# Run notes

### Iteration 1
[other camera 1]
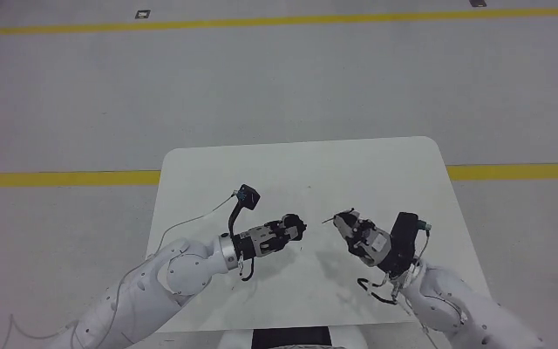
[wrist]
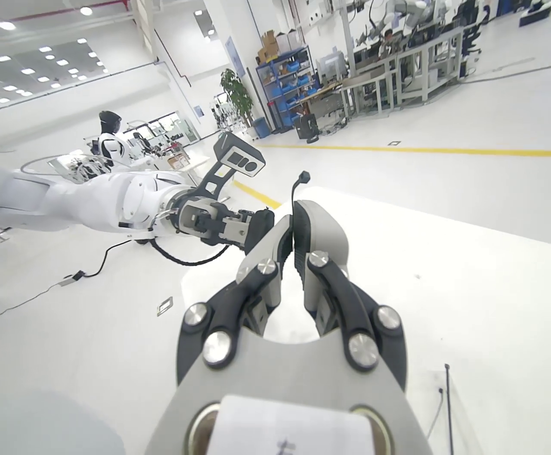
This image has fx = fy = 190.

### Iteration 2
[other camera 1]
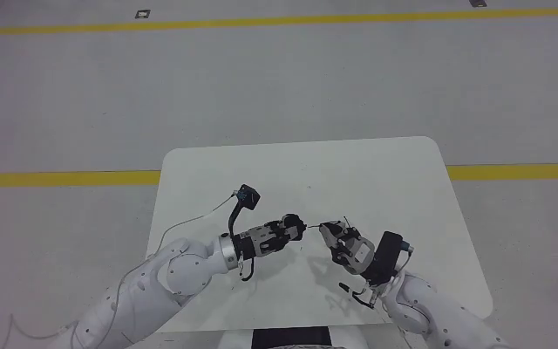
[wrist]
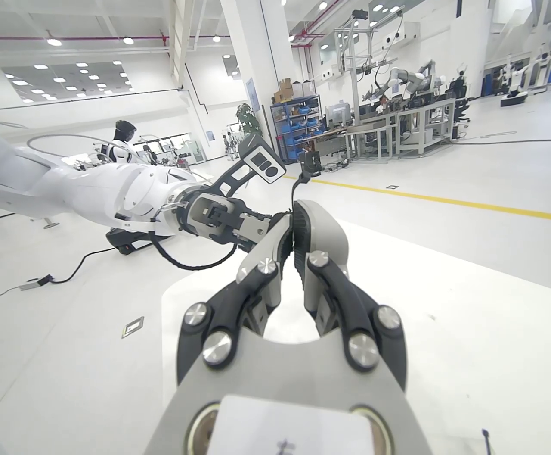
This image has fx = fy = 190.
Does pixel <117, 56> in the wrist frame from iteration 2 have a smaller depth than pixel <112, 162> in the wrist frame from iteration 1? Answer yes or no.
No
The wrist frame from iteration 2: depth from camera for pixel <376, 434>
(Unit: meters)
Approximately 0.04 meters
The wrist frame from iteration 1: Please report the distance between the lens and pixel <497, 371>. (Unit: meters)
Approximately 0.24 meters
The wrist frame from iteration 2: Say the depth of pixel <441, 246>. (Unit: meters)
Approximately 1.39 meters
